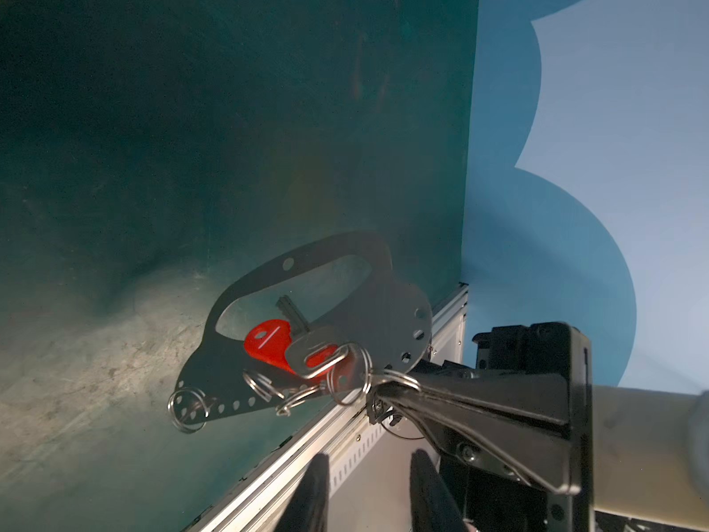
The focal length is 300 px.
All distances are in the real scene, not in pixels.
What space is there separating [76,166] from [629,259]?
71.6cm

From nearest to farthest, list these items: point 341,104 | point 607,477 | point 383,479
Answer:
point 607,477
point 341,104
point 383,479

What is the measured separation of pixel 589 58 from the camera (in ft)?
1.576

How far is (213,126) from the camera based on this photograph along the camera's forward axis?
22.1 centimetres

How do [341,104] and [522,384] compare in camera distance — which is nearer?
[522,384]

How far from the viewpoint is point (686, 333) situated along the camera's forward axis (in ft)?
1.564

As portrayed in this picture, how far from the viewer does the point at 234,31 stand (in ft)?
0.739

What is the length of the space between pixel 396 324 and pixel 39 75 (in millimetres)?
201

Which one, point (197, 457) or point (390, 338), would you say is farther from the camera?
point (197, 457)

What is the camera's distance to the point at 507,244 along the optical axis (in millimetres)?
620

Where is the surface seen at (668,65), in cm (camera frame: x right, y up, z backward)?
(45.0, 26.7, -43.1)

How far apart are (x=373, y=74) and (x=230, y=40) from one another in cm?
16.6

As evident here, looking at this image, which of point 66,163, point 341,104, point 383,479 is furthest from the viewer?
point 383,479

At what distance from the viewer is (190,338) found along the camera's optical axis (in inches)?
8.85

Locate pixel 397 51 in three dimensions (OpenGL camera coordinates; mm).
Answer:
(52, 233, -372)

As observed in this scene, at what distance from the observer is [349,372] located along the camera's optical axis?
0.399 ft

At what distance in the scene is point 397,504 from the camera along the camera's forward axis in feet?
1.933

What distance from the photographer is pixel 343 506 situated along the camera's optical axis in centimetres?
41.8

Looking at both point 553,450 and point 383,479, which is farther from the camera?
point 383,479

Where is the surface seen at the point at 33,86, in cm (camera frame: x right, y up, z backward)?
(-15.0, 7.9, -15.7)

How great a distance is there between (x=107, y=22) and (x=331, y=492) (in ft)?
1.537

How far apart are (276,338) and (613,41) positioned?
63.9cm

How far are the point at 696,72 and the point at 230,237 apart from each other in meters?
0.641
